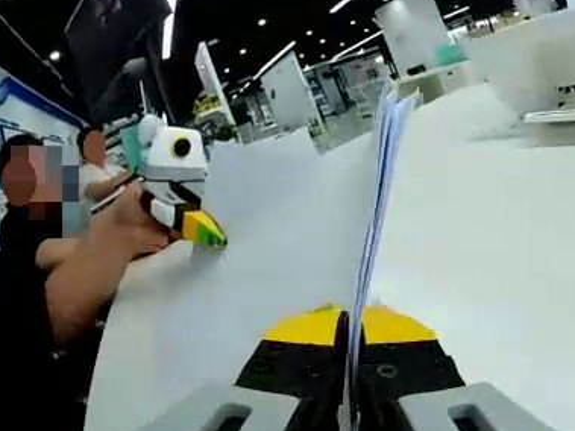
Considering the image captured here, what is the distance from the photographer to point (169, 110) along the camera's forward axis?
96.4 centimetres

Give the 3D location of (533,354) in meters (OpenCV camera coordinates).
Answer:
(0.104, 0.070, 0.103)

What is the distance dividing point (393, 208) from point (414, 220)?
0.047 meters

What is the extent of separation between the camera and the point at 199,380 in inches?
7.78

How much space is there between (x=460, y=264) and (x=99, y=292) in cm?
46.9

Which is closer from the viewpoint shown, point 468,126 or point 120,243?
point 120,243

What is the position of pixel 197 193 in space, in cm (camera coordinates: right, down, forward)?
(-10.3, -2.2, 35.7)

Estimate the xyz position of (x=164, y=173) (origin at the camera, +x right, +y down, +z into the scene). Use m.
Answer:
(-0.144, -0.043, 0.351)

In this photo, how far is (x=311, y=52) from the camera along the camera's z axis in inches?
197.46

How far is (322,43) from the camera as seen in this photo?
491.7 cm

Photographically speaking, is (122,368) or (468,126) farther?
(468,126)

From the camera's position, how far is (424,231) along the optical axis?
0.833 feet

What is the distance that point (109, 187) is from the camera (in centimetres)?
176.0

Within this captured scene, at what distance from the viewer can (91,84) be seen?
0.965 meters

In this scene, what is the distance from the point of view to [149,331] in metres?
0.294

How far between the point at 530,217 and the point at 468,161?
17.4 cm

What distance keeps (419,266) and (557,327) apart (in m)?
0.115

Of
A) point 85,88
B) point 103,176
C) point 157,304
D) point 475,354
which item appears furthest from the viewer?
point 103,176

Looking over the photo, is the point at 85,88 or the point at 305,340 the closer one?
the point at 305,340

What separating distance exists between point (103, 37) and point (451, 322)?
45.21 inches

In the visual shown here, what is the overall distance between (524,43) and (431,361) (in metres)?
0.402

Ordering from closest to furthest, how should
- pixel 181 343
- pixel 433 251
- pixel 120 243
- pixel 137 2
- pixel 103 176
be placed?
pixel 433 251
pixel 181 343
pixel 120 243
pixel 137 2
pixel 103 176

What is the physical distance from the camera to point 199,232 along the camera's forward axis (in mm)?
297
